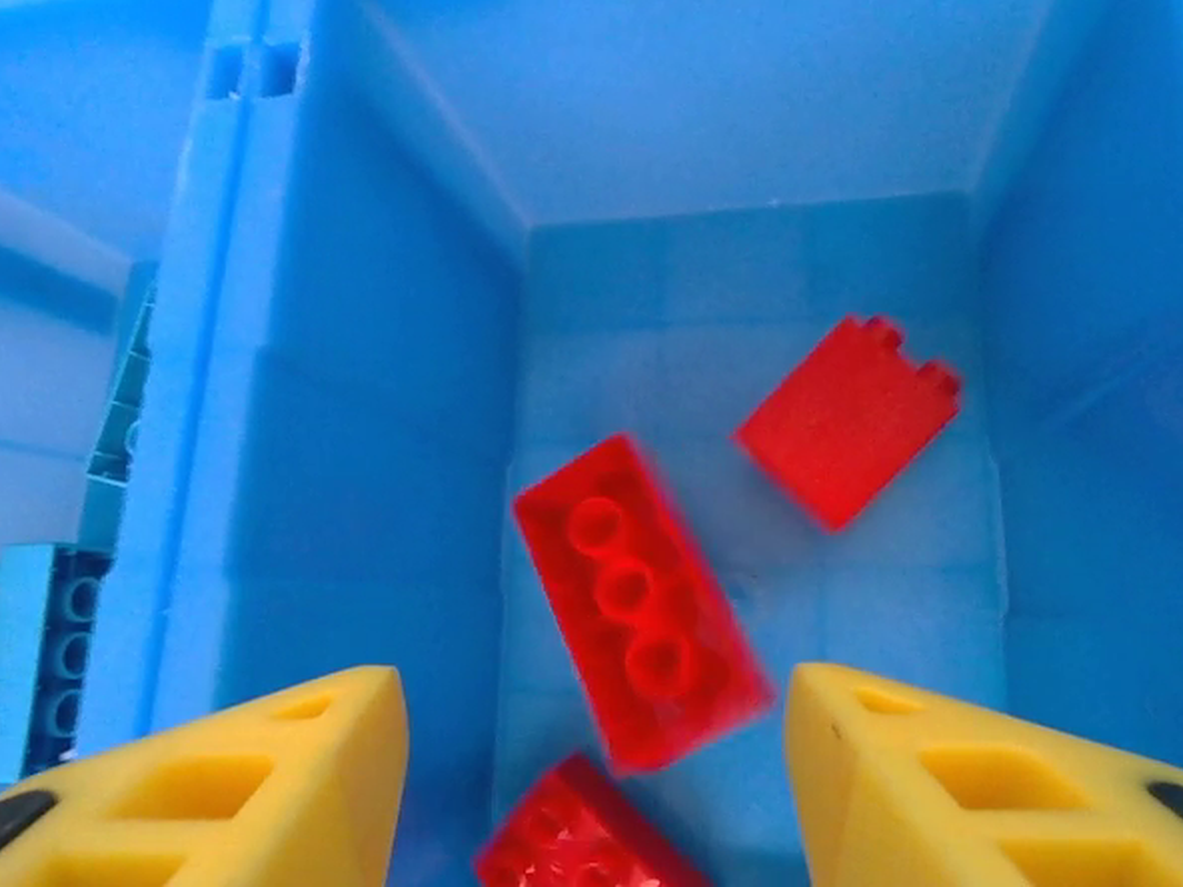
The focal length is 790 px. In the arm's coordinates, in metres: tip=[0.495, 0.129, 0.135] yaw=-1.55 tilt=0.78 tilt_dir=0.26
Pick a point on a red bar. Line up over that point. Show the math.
Red bar: at (640, 598)
Where the gripper would land: (666, 682)
Gap right in the image ≈ -0.005 m
Gap up in the image ≈ 0.015 m
Image right, in the arm's axes = (cos(yaw), sin(yaw)) = (cos(-1.55), sin(-1.55)) = (0.021, -1.000)
Image up, in the arm's axes = (-sin(yaw), cos(yaw)) = (1.000, 0.021)
Move = gap right * image right + gap up * image up = -0.005 * (0.021, -1.000) + 0.015 * (1.000, 0.021) = (0.015, 0.005) m
Goal = tip + move = (0.495, 0.129) + (0.015, 0.005) = (0.510, 0.134) m
Distance to move = sqrt(0.015^2 + 0.005^2) = 0.016 m
Lined up before the move (within 0.02 m)? 0.016 < 0.02, so yes
